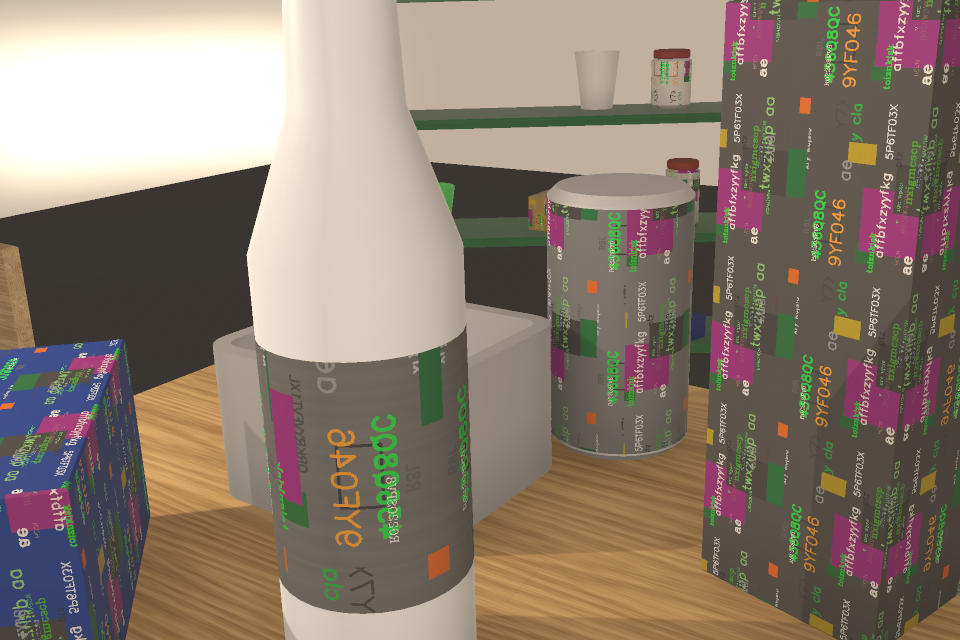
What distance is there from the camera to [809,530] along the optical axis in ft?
1.085

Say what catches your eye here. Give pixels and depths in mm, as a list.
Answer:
- can (620, 312): 437 mm

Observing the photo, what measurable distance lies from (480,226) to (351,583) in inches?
70.02

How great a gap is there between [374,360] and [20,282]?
1.947 meters

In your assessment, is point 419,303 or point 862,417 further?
point 862,417

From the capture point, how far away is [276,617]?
35.3 cm

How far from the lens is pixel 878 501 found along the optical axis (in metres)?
0.308

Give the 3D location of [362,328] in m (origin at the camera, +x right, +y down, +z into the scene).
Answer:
(-0.030, 0.002, 0.259)

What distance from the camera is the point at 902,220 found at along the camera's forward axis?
28.2 cm

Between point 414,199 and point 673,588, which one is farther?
point 673,588

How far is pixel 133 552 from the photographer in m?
0.374

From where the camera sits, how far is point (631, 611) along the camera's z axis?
350 millimetres

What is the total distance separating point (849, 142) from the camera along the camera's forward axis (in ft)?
0.951

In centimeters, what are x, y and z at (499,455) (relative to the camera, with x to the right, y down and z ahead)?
(0.8, 5.6, 41.8)

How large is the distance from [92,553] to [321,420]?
0.300ft

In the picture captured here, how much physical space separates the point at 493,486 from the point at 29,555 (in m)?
0.189

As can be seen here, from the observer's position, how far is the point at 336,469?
0.271 meters
